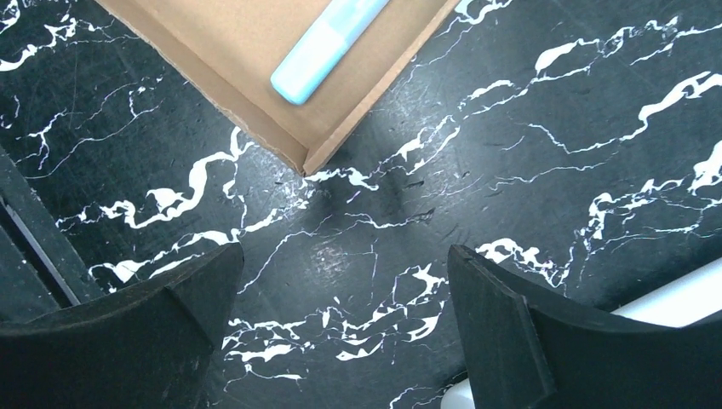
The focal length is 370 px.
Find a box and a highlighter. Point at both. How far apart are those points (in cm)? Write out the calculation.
Box: at (224, 40), depth ≈ 22.1 cm
Highlighter: at (335, 31), depth ≈ 20.4 cm
Offset in the image plane ≈ 6.8 cm
Depth offset = 22.1 − 20.4 = 1.7 cm
Total distance = √(offset in the image plane² + depth offset²) = √(6.8² + 1.7²) = 7.0 cm
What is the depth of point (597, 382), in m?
0.058
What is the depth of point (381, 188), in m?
0.242
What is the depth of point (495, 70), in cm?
22.4
